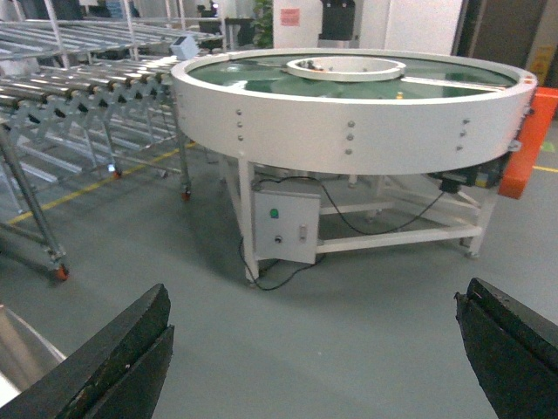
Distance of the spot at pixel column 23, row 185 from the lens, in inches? About 53.3in.
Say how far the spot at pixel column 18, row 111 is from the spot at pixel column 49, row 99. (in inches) Around 5.1in.
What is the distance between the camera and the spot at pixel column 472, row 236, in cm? Close to 174.4cm.
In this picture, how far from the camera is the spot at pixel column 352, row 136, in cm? Roughly 110.9cm from the viewpoint.
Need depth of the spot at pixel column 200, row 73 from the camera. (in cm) Maybe 169.1cm.
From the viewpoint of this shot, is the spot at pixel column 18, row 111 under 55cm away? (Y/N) N
